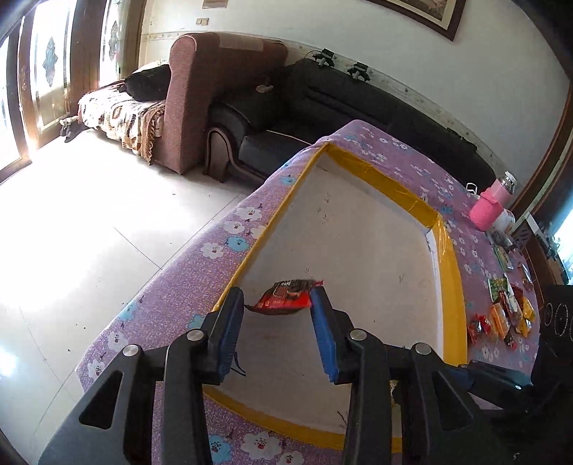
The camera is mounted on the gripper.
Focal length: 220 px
Input: Which one is farther, camera-wise: the surface at <429, 263> or the surface at <188, 413>?
Output: The surface at <429, 263>.
Input: Is the surface at <281, 103> further away from the camera than the surface at <122, 255>? Return a boolean.
Output: True
Input: Please determine how far apart the surface at <178, 171> and the surface at <275, 388> are. (in inches)
Output: 55.7 in.
Input: Estimate the camera's range to the surface at <178, 171>. (in inches)
Output: 49.7 in.
Input: Need the farther of the surface at <275, 388> and the surface at <403, 279> from the camera.
Output: The surface at <403, 279>.
Input: Find the distance between the surface at <429, 263> and the surface at <188, 413>. (in inches)
Output: 12.7 in.
